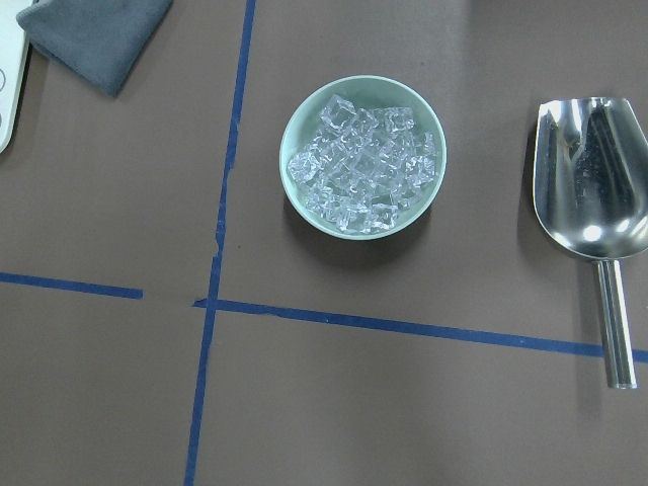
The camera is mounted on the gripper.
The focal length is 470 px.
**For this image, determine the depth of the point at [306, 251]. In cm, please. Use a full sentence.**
The depth of the point at [306, 251] is 44 centimeters.

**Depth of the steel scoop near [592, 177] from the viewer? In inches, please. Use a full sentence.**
From the viewpoint of this photo, the steel scoop near [592, 177] is 15 inches away.

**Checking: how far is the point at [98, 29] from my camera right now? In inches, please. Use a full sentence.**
Looking through the camera, the point at [98, 29] is about 19 inches away.

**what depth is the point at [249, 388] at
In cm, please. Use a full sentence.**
From the lens, the point at [249, 388] is about 44 centimeters away.

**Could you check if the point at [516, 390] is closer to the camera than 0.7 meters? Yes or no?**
yes

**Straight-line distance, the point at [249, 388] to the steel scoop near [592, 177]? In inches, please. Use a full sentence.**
The distance from the point at [249, 388] to the steel scoop near [592, 177] is 14 inches.

